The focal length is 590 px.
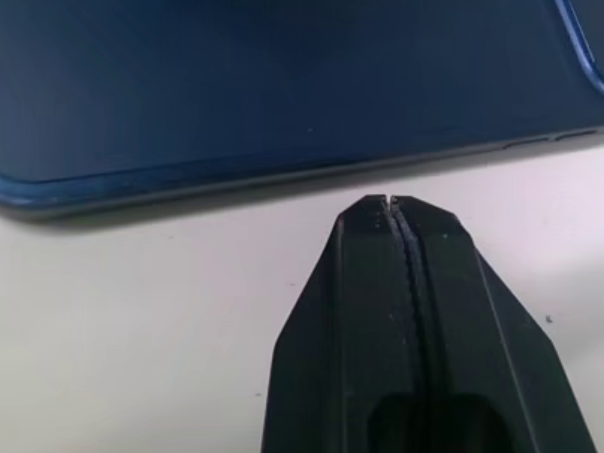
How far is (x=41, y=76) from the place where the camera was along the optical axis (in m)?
0.099

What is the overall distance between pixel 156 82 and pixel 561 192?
9.6 cm

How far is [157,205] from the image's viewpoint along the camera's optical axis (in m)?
0.106

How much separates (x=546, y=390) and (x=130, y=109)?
78mm

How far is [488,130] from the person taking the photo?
0.128 m

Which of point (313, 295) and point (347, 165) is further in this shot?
point (347, 165)

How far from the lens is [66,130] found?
0.324ft

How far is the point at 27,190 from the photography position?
0.314 ft

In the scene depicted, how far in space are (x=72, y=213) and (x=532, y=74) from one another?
10.7cm

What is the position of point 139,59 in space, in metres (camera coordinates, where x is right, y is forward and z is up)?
(-0.029, 0.105, 0.030)

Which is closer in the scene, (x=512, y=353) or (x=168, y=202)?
(x=512, y=353)

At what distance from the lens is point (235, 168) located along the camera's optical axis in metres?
0.106

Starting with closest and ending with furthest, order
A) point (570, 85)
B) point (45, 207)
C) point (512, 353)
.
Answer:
1. point (512, 353)
2. point (45, 207)
3. point (570, 85)

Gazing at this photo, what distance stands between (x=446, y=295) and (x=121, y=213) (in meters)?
0.061

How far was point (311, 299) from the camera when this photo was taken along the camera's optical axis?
0.071m

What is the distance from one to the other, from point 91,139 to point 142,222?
0.016 meters

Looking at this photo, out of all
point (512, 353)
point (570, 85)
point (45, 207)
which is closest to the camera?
point (512, 353)

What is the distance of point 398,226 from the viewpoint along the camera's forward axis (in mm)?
80

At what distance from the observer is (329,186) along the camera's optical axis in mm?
116

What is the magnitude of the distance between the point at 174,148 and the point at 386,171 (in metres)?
0.044

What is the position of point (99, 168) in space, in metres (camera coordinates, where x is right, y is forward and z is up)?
(-0.033, 0.099, 0.010)

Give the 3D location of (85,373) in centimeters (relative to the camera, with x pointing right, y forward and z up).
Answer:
(-3.4, 9.7, -2.3)

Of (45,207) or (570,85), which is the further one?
(570,85)
